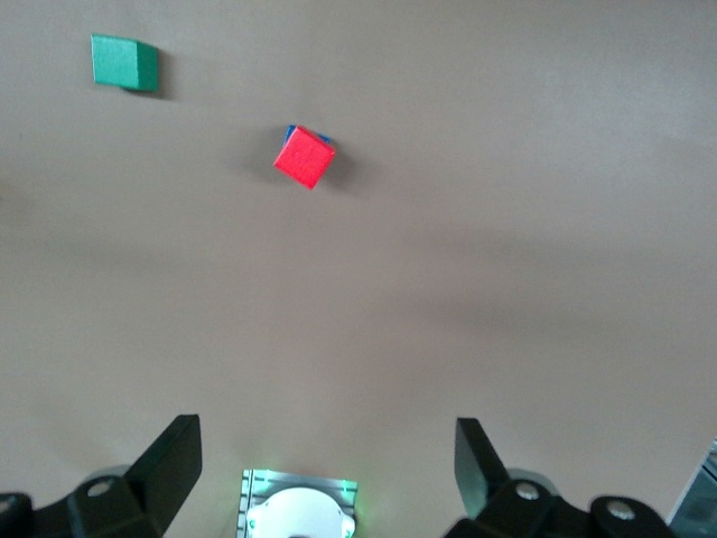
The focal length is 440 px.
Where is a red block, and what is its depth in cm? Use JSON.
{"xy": [305, 157], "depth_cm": 47.2}
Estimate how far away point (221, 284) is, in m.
0.613
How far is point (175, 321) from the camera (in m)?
0.629
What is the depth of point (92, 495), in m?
0.101
